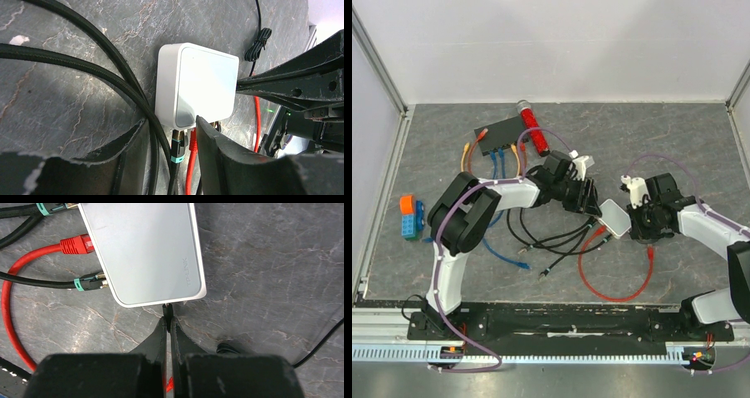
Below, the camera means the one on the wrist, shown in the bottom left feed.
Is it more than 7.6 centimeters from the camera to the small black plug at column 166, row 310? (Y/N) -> Y
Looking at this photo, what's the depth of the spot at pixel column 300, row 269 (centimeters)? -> Around 12.5 centimeters
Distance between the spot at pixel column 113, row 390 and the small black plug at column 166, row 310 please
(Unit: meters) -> Around 0.110 meters
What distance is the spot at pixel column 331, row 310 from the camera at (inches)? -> Around 5.2 inches
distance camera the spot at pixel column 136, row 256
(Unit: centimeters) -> Around 11.4 centimeters
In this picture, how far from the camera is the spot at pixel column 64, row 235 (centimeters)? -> Around 14.5 centimeters
